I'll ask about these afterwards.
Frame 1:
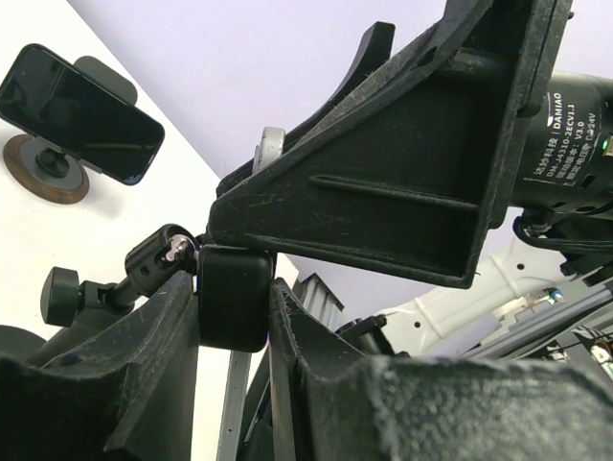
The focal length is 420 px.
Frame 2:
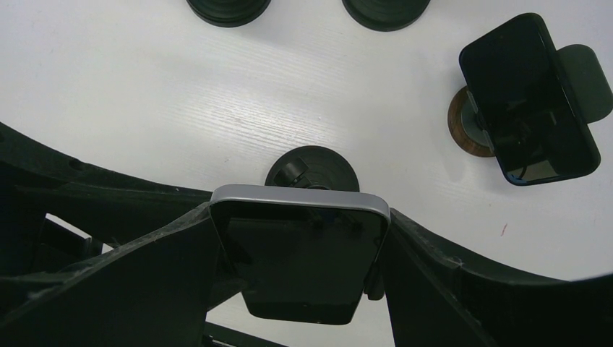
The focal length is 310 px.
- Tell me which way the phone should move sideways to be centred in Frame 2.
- left
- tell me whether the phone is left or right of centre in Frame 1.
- left
